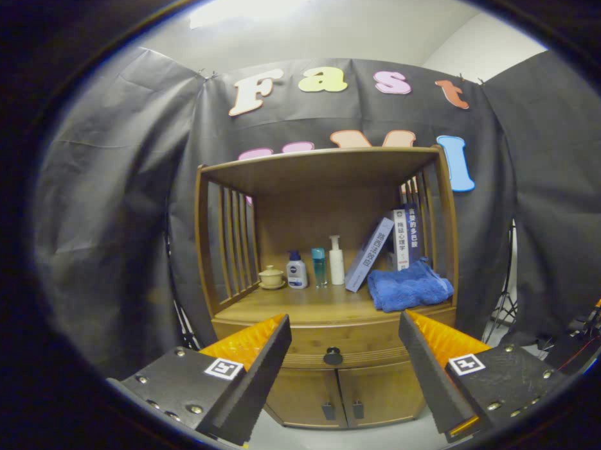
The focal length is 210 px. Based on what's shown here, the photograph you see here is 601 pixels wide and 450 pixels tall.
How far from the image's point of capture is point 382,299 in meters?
0.370

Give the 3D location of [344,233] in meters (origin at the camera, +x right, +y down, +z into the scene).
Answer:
(0.154, 0.034, 0.733)

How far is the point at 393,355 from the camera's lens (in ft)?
1.075

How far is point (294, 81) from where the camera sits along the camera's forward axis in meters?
0.858

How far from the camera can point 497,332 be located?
71.2 centimetres

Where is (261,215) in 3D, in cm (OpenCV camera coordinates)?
(-14.7, -4.2, 78.5)

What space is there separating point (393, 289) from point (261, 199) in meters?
0.593

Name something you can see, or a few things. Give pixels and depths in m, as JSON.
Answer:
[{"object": "wooden cabinet", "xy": [328, 355], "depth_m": 0.340}, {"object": "blue cap", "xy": [296, 271], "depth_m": 0.659}, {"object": "folded blue towel", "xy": [409, 288], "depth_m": 0.361}, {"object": "white pump bottle", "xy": [336, 260], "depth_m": 0.672}, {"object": "countertop", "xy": [309, 307], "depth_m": 0.468}, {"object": "book", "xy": [369, 254], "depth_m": 0.546}]

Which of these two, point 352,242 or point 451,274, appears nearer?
point 451,274

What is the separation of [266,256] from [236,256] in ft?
0.560

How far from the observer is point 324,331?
1.189 feet

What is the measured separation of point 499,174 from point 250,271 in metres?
1.219

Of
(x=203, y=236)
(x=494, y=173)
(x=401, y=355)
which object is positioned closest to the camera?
(x=401, y=355)

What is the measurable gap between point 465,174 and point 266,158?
83.8cm

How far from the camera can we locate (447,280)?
1.138 ft

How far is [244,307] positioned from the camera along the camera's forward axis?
49.3 centimetres

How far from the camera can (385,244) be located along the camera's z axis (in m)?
0.661

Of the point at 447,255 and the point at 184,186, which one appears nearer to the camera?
the point at 447,255
